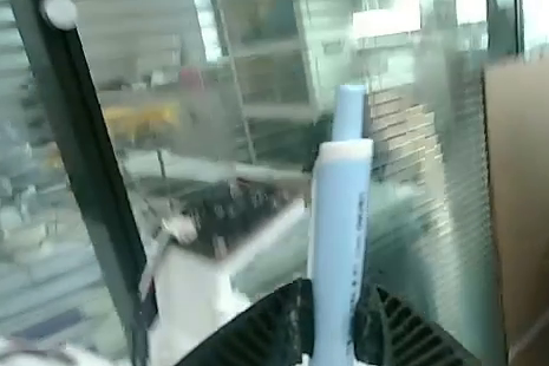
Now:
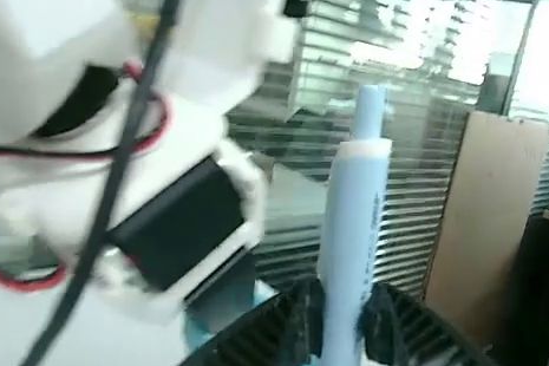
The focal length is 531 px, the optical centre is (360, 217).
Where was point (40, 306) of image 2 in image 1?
out of view
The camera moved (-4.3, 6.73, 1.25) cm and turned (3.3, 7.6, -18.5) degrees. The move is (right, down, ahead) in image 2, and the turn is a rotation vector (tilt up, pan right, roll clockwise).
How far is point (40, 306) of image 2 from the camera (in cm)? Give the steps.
Same point in image 1: out of view, so can't triangulate
Depth ≈ 50.6 cm
